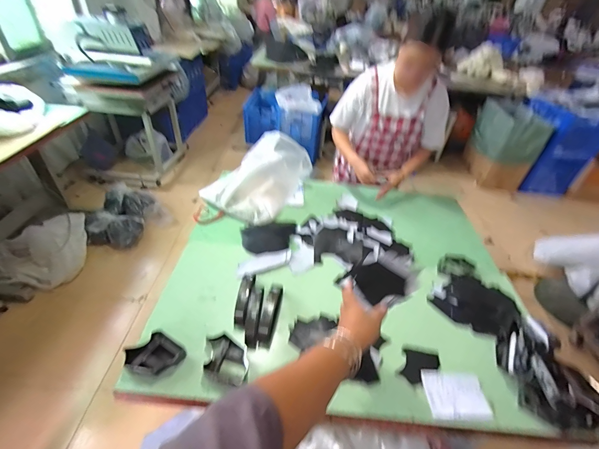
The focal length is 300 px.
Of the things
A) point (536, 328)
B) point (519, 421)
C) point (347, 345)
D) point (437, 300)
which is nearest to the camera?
point (347, 345)

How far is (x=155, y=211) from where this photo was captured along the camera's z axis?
7.038 feet

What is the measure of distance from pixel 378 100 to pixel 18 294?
2.026m

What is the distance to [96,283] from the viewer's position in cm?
170.6

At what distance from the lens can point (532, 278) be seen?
2.062m

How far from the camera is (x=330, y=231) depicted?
116.9 centimetres

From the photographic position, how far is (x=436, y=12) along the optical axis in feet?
3.043

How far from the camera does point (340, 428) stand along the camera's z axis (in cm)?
70.6

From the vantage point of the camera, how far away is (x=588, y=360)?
1653mm

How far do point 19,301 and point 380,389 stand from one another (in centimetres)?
182.5

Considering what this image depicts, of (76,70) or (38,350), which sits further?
(76,70)

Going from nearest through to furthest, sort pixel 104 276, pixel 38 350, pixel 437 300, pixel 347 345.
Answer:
1. pixel 347 345
2. pixel 437 300
3. pixel 38 350
4. pixel 104 276

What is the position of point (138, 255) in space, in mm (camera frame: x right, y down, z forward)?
(-1073, 204, 1972)

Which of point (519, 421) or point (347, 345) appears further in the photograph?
point (519, 421)

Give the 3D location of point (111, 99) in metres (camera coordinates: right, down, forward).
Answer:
(-1.224, -0.818, 1.929)

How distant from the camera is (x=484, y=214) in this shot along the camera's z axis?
99.82 inches

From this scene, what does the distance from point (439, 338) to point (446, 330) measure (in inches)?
1.49

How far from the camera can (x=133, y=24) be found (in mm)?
2010

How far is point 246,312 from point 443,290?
2.200 ft

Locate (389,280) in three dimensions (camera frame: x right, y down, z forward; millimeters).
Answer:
(209, 130, 690)

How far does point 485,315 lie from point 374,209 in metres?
0.605

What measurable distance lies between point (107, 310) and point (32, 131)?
0.961 m

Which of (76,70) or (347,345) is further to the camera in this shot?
(76,70)
